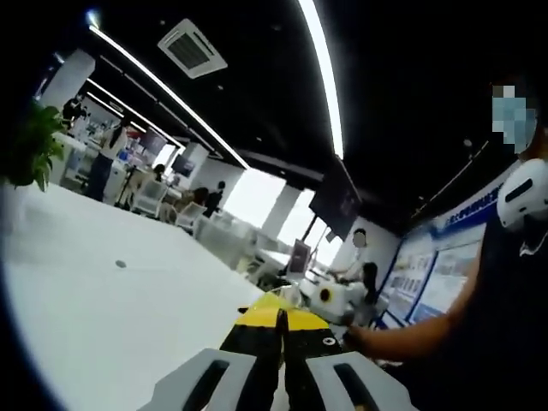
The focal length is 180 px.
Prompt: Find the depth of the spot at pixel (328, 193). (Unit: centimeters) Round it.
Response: ~98 centimeters.

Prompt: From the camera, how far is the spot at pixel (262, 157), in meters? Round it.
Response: ~4.47 meters.

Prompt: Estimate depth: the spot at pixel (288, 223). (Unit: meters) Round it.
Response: ~4.76 meters.

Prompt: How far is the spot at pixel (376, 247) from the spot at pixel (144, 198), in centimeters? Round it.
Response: ~471 centimeters.

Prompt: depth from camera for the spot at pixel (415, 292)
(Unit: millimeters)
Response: ~1816 millimeters.

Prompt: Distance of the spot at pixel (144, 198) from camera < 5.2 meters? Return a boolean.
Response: True

